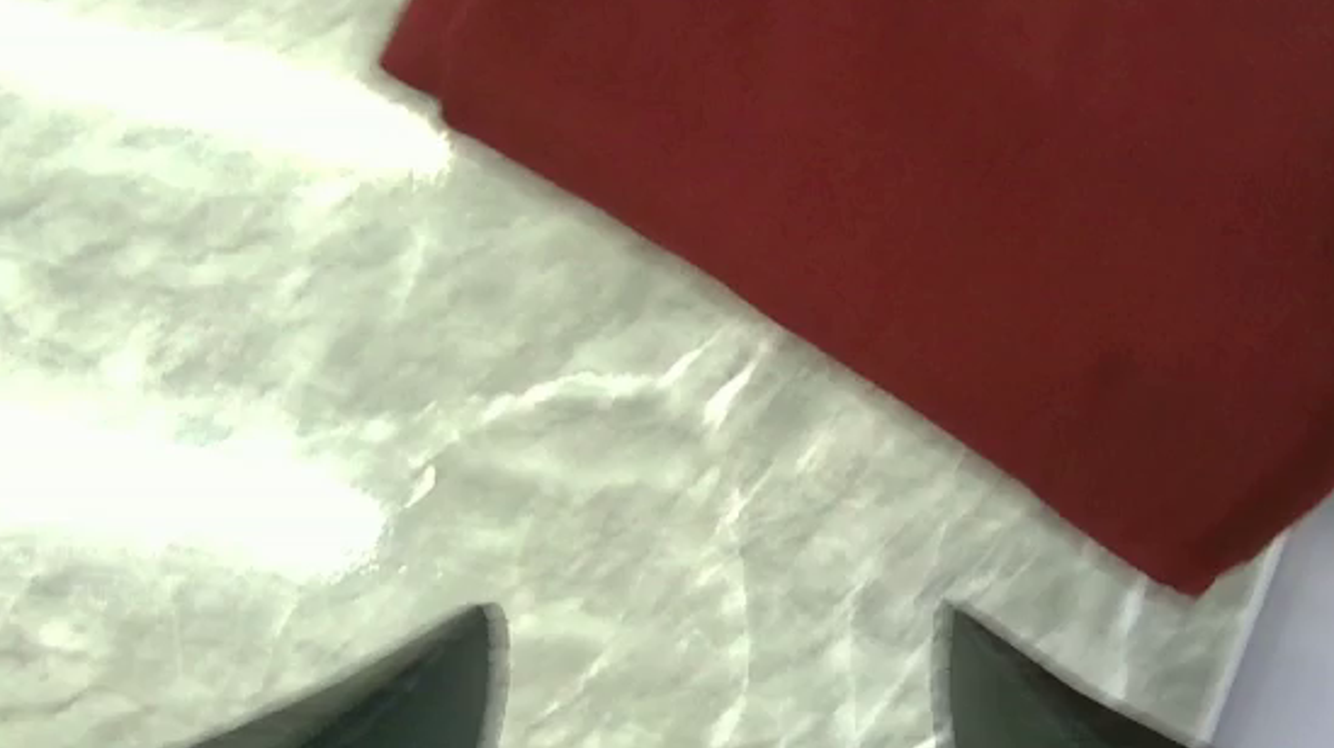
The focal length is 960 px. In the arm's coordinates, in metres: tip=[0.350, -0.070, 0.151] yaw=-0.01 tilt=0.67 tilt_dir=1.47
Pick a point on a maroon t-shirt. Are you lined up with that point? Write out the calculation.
Maroon t-shirt: pixel (1143, 202)
Where the gripper would land if lowered vertically: (704, 479)
Error right in the image ≈ 0.118 m
Error up in the image ≈ 0.077 m
Image right, in the arm's axes = (cos(yaw), sin(yaw)) = (cos(-0.01), sin(-0.01)) = (1.000, -0.010)
Image up, in the arm's axes = (-sin(yaw), cos(yaw)) = (0.010, 1.000)
Move = error right × image right + error up × image up = 0.118 × (1.000, -0.010) + 0.077 × (0.010, 1.000) = (0.119, 0.076) m
Goal = tip + move = (0.350, -0.070) + (0.119, 0.076) = (0.469, 0.006) m
Distance to move = √(0.119² + 0.076²) = 0.141 m
Lined up (within 0.02 m)? 0.141 ≥ 0.02, so no
